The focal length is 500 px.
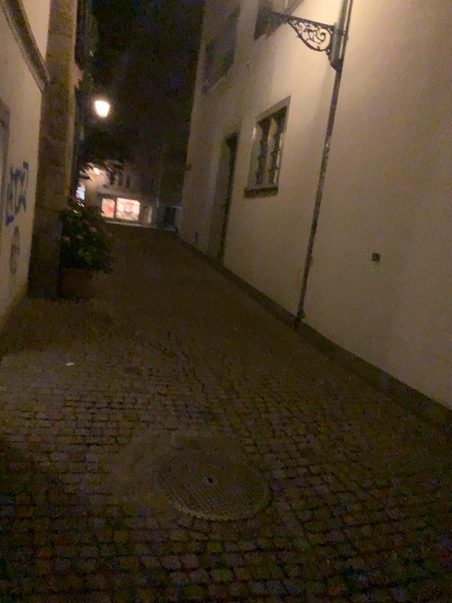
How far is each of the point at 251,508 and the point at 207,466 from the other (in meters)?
0.46

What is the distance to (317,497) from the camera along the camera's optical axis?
2.96m

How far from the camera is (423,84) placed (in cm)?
443

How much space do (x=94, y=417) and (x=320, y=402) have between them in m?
1.91

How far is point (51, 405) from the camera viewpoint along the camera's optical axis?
3.56 m

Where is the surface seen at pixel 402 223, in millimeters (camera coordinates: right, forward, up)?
(1623, 4570, 650)

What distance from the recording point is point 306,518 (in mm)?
2760

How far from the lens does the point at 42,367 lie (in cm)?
418

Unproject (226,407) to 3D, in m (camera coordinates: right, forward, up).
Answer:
(0.01, 4.04, -0.91)

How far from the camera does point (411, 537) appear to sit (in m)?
2.64

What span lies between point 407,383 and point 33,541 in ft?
10.9

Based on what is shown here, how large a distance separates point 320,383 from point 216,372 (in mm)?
990

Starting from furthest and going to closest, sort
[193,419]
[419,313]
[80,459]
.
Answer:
[419,313] > [193,419] > [80,459]

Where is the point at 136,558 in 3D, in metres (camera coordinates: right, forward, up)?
(-0.40, 2.26, -1.19)

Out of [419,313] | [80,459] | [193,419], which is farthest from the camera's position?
[419,313]

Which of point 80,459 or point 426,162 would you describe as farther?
point 426,162

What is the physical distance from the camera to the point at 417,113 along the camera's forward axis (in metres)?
4.50

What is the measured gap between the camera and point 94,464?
116 inches

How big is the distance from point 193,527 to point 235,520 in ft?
0.81

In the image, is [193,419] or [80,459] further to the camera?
[193,419]

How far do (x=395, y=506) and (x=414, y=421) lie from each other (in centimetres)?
124

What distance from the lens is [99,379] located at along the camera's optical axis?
4160 millimetres
